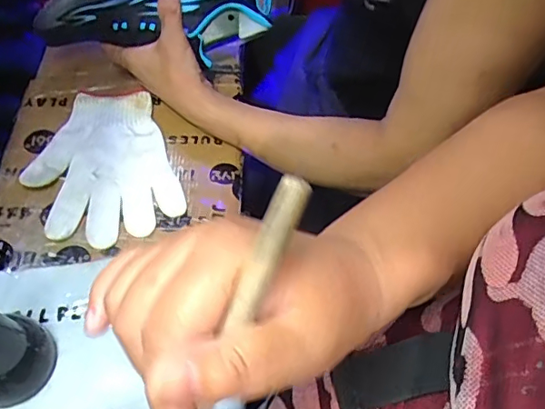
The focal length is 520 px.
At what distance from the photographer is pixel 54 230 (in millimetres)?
495

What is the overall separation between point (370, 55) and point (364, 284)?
1.503 feet

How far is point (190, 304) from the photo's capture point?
0.180 m

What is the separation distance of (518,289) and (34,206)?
17.88 inches

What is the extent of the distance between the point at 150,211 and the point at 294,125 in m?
0.169

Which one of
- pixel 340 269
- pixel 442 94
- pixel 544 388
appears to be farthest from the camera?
pixel 442 94

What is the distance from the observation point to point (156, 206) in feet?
1.704

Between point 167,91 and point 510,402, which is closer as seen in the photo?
point 510,402

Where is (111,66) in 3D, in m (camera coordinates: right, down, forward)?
(-0.192, -0.164, 0.621)

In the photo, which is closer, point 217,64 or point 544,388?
point 544,388

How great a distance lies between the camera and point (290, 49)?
0.886m

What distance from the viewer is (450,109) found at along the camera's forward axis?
458mm

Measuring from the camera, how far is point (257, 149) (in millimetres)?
539

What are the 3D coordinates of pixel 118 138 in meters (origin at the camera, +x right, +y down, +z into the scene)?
(-0.166, -0.071, 0.561)

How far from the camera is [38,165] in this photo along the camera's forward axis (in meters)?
0.533

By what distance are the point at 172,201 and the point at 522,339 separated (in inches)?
15.44

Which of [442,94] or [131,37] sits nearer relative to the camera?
[442,94]

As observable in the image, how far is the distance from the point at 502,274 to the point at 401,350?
7.4 cm

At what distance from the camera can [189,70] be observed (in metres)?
0.543

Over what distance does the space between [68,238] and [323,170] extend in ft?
0.837

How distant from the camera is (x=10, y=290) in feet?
1.503

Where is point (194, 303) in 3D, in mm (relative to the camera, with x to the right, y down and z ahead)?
(-27, 34, 181)

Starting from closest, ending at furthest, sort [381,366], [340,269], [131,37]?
[340,269], [381,366], [131,37]
